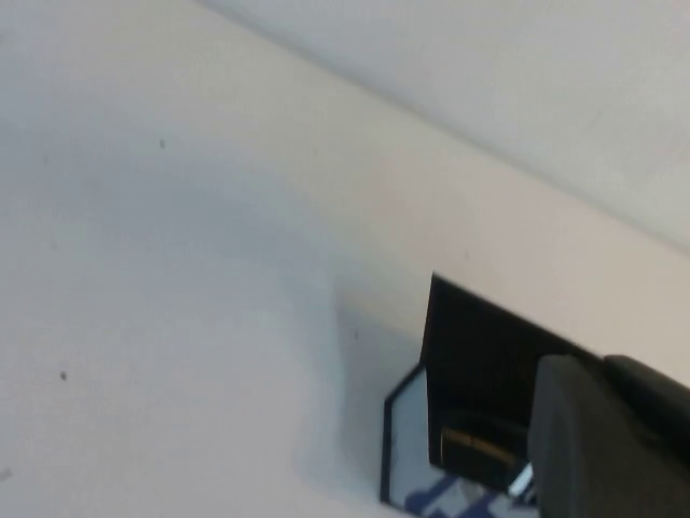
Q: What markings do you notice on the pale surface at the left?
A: A few small dark specks
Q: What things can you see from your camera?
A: I can see a pale wall or surface, a black boxy object, a dark-edged panel with blue patches, and a dark gripper part at the lower right.
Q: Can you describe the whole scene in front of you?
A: Most of the view is a plain, pale surface with a slanted edge running across the top and a soft shadow on it. Near the lower right there is a black, angular object beside a dark-framed panel with white and blue on it. A dark, blurry part, likely my gripper, covers the bottom right corner.
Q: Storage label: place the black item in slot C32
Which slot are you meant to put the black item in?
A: Slot C32
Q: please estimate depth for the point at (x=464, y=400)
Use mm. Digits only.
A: 343
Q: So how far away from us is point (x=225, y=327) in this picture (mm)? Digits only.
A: 383
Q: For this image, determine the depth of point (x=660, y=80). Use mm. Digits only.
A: 724
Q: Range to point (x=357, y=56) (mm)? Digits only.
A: 777
